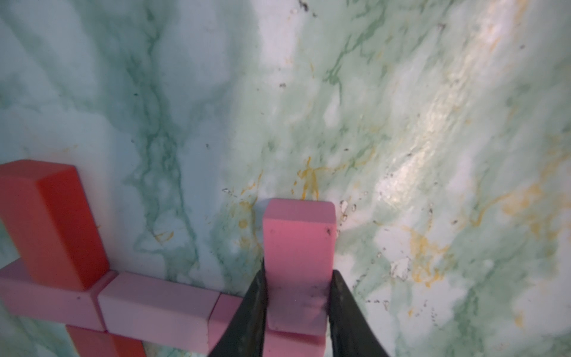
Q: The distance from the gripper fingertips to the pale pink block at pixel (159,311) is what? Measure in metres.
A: 0.072 m
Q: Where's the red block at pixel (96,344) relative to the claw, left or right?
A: left
